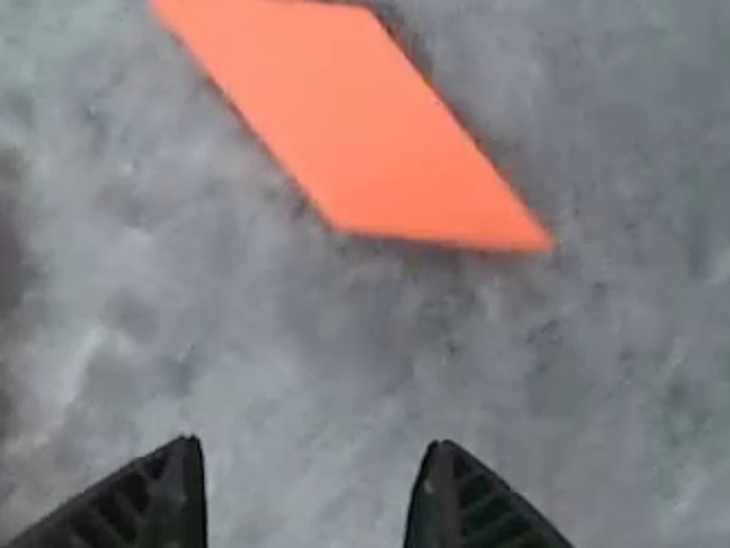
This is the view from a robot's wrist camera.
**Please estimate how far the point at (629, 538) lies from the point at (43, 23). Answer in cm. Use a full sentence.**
The 3D distance between the point at (629, 538) and the point at (43, 23) comes to 13.2 centimeters.

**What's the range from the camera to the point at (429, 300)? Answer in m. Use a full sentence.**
The camera sees the point at (429, 300) at a depth of 0.172 meters.

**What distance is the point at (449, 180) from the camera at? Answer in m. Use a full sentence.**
Looking through the camera, the point at (449, 180) is about 0.166 meters away.

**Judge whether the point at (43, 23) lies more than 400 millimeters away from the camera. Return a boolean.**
False

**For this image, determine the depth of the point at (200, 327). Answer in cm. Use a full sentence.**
The point at (200, 327) sits 16.9 centimeters from the camera.

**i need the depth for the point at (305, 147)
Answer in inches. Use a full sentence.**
The point at (305, 147) lies at roughly 6.4 inches from the camera.

